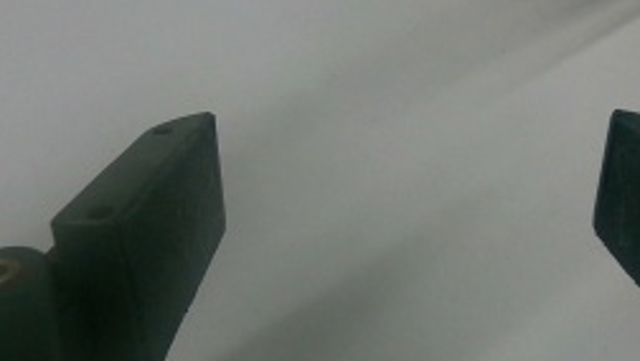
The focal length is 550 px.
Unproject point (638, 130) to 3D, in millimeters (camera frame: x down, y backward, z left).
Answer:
(-8, -89, -55)

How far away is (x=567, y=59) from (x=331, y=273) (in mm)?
109

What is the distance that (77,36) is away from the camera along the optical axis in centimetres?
17.5

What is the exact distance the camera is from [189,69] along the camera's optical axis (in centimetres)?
17.3

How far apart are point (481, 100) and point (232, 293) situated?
96mm

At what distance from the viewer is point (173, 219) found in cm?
8.9

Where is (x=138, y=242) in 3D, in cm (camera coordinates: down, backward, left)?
(0.8, -7.8, 2.4)

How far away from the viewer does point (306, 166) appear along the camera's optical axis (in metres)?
0.163

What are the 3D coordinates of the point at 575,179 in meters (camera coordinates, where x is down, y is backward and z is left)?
(0.000, -0.165, -0.080)

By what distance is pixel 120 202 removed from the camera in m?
0.078

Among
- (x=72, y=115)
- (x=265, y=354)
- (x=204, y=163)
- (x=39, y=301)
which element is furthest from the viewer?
(x=72, y=115)

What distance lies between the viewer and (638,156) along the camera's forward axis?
0.089 m

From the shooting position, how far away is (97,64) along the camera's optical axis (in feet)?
0.564

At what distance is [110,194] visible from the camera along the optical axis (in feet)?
0.265

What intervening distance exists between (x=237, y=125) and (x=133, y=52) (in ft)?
0.134

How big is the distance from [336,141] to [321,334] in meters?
0.056

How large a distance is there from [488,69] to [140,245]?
13.6 cm

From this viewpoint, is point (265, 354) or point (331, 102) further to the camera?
point (331, 102)

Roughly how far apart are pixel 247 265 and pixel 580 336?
94 mm

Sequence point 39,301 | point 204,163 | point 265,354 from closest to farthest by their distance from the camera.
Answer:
1. point 39,301
2. point 204,163
3. point 265,354

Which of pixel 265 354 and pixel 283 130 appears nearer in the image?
pixel 265 354

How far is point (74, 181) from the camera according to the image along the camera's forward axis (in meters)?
0.158
